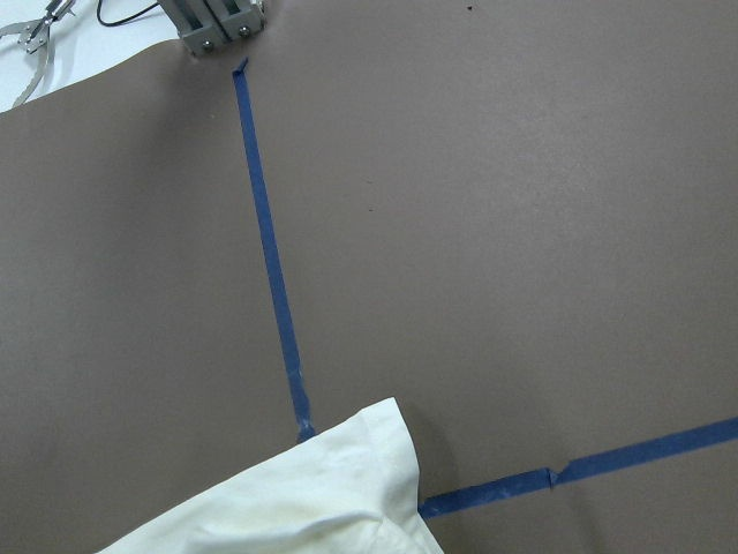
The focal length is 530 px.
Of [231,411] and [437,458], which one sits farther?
[231,411]

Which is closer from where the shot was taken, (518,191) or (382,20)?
(518,191)

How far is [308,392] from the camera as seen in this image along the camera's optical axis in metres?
0.328

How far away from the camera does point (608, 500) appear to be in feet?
0.892

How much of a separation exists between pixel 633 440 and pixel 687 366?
0.050 m

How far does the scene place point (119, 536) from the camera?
1.068 feet

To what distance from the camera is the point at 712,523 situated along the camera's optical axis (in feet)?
0.848

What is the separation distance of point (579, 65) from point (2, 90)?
2.206 ft

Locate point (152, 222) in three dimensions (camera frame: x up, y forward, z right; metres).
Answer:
(0.040, 0.400, -0.163)

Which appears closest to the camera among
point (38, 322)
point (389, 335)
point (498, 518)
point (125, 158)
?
point (498, 518)

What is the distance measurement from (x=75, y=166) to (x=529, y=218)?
361 millimetres

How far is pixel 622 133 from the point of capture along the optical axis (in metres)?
0.337

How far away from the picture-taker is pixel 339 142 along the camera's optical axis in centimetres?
38.5

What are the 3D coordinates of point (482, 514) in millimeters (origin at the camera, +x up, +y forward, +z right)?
(-127, 283, 59)

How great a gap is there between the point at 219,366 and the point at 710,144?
0.335 metres

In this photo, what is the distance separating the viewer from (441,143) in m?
0.365

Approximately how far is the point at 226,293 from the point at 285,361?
0.219 feet

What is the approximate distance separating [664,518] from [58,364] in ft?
1.276

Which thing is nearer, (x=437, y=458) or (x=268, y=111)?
(x=437, y=458)

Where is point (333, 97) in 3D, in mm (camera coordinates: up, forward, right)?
(133, 399, -27)

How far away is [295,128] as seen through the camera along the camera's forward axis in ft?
1.305

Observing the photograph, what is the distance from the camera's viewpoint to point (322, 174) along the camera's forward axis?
0.379 m

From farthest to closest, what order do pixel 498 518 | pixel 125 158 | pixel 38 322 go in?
pixel 125 158, pixel 38 322, pixel 498 518
